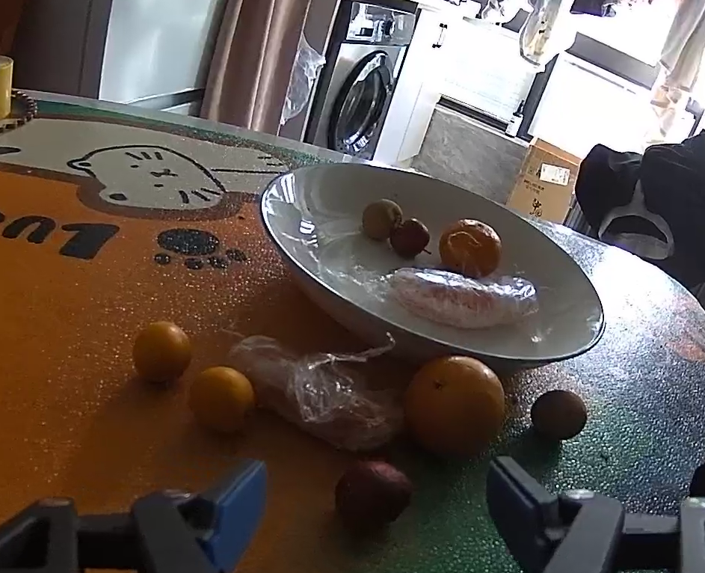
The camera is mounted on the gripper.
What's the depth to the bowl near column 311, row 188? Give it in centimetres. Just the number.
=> 34.3
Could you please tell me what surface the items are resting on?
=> A table with a colourful cartoon-patterned top
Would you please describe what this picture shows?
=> A pale, dark-rimmed bowl holding some round fruits and a plastic-wrapped item sits on a colourful table, with more fruits and another wrapped item in front of it and a front-loading washing machine in the background.
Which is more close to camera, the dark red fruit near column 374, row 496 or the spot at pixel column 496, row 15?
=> dark red fruit near column 374, row 496
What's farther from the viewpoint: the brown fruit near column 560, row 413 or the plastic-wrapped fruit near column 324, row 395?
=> brown fruit
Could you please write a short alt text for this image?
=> Assorted fruits and plastic-wrapped items in and around a bowl on a patterned table.
